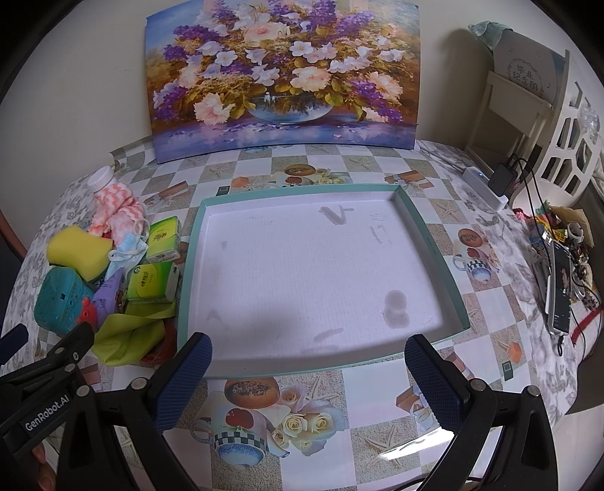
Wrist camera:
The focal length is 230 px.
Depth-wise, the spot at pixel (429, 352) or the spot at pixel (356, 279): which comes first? The spot at pixel (429, 352).
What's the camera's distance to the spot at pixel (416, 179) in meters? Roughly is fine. 0.38 m.
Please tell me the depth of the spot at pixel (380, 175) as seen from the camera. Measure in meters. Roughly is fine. 0.38 m.
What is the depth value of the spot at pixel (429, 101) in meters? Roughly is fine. 0.42 m.
